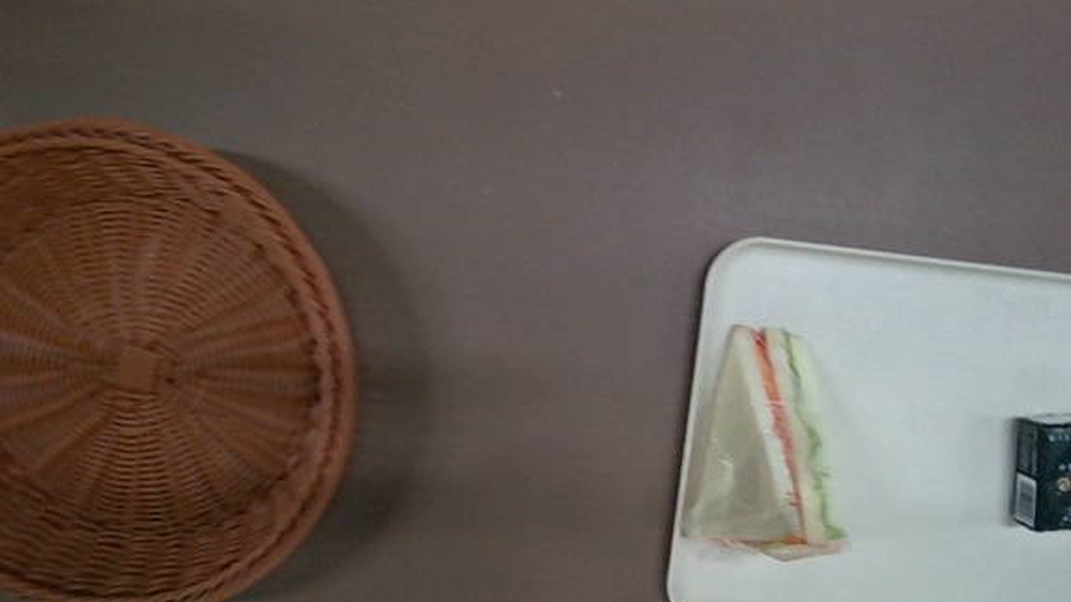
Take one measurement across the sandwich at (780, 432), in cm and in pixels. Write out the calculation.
Physical size ~ 14.1 cm
Edge pixels: (760, 550), (797, 337)
Size in the image = sqrt((797 - 760)**2 + (550 - 337)**2) = 216 px
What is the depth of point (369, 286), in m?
0.469
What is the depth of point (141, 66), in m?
0.449
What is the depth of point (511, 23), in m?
0.453
